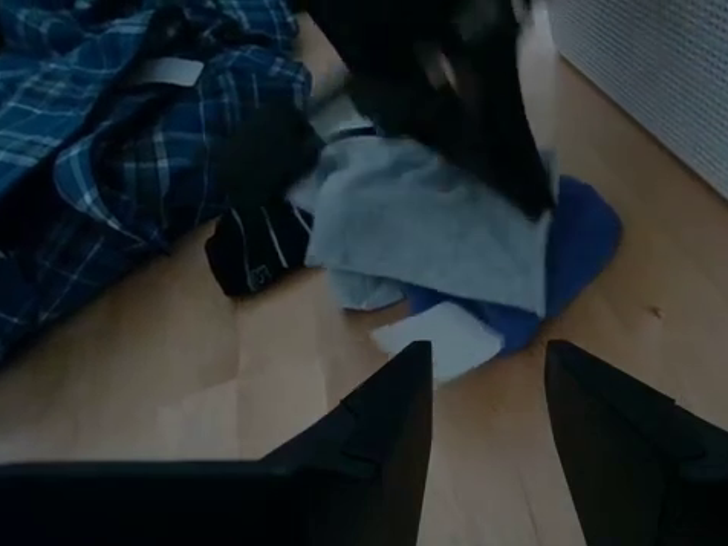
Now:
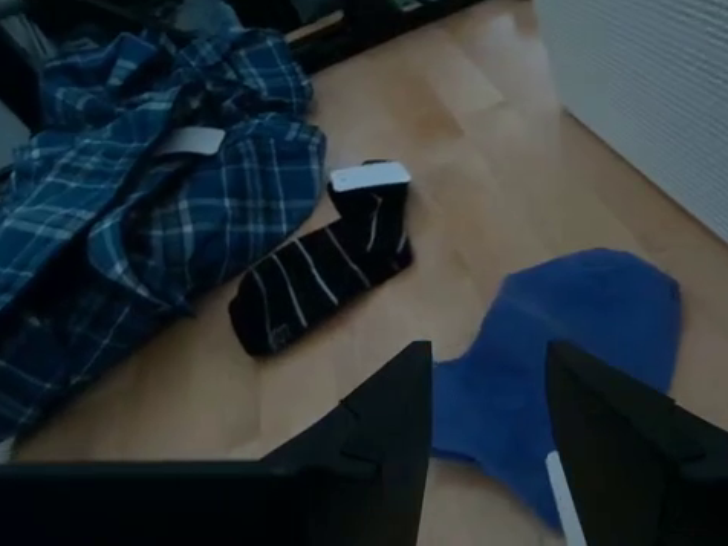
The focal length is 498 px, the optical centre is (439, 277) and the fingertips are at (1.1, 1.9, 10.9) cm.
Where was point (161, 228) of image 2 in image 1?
[134, 161]
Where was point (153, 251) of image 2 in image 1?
[126, 185]
